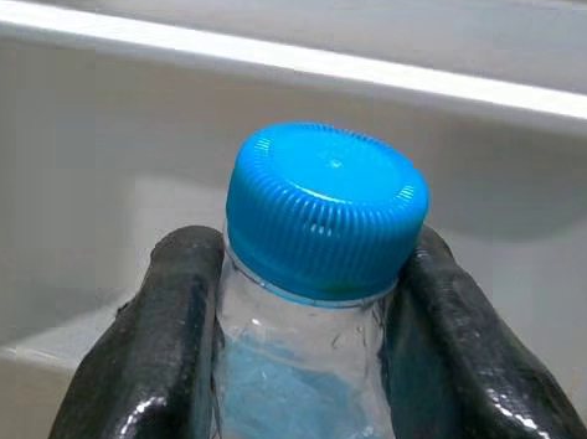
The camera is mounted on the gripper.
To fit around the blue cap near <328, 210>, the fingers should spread 3.0 cm.
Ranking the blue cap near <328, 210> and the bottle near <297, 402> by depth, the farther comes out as the bottle.
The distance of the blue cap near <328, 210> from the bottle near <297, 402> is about 4.0 cm.
